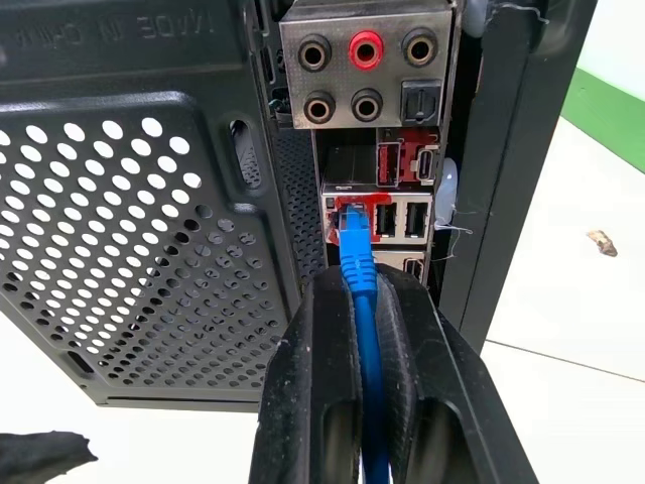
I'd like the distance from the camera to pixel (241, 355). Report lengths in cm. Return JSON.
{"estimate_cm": 16.1}
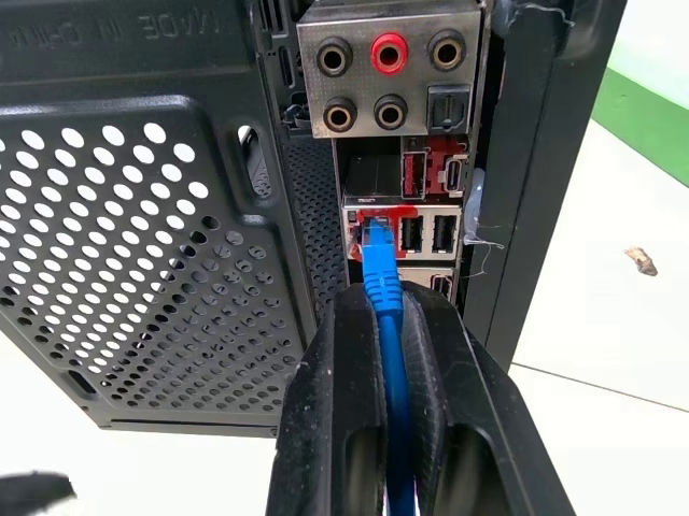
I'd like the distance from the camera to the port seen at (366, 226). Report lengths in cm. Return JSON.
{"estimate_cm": 10.8}
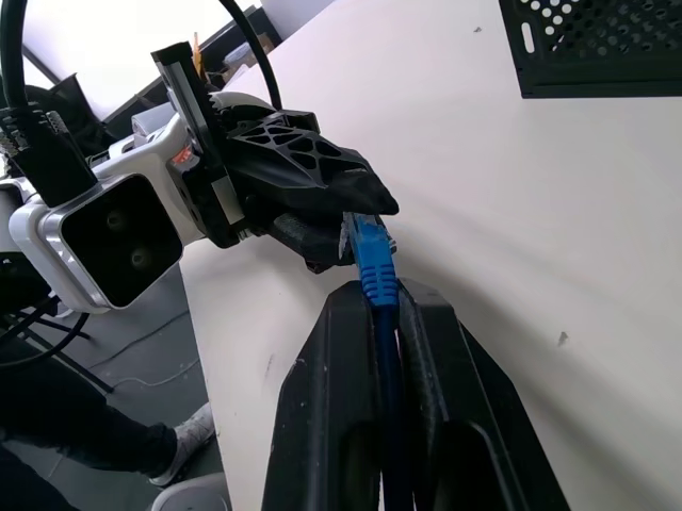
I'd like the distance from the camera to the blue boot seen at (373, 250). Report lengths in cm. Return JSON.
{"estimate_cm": 9.3}
